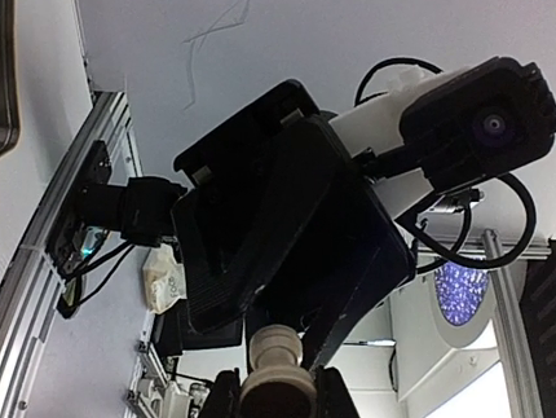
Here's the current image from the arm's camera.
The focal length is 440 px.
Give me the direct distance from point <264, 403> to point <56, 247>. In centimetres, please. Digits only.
49.0
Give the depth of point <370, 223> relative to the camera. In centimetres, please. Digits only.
16.3
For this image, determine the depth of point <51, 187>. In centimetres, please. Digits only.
50.5
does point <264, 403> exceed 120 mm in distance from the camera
No
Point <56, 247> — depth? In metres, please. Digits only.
0.492
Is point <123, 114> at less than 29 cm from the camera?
No
